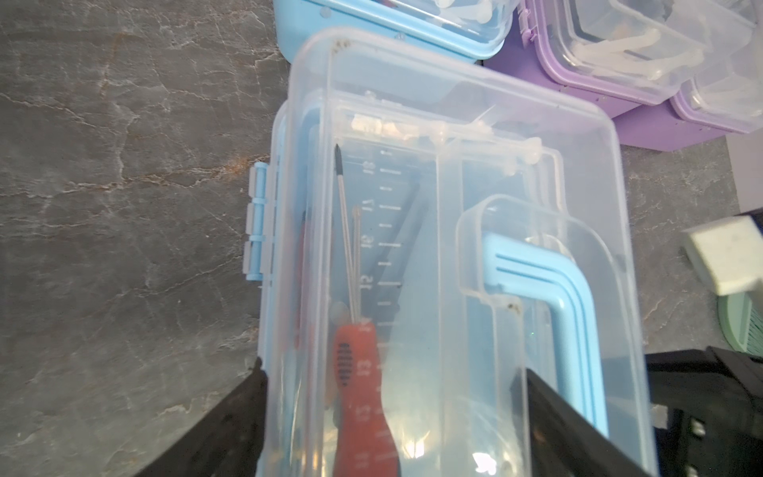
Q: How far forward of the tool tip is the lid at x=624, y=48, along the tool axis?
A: 17.1 cm.
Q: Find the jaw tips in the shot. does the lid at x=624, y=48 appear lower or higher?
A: Higher.
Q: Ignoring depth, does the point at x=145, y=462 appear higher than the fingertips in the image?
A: No.
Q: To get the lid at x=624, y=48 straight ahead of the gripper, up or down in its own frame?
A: Up.
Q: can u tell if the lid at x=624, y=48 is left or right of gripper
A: right
